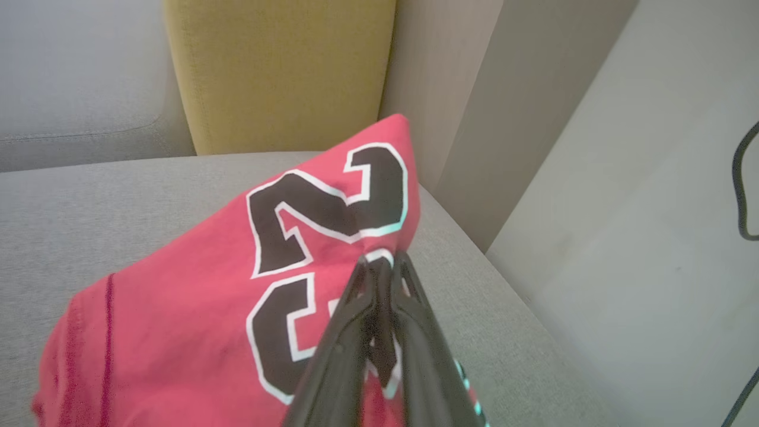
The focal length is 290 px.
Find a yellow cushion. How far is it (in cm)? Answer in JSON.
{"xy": [280, 60], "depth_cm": 38.9}
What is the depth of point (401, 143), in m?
0.11
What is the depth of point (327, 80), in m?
0.43
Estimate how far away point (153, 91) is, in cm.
50.6
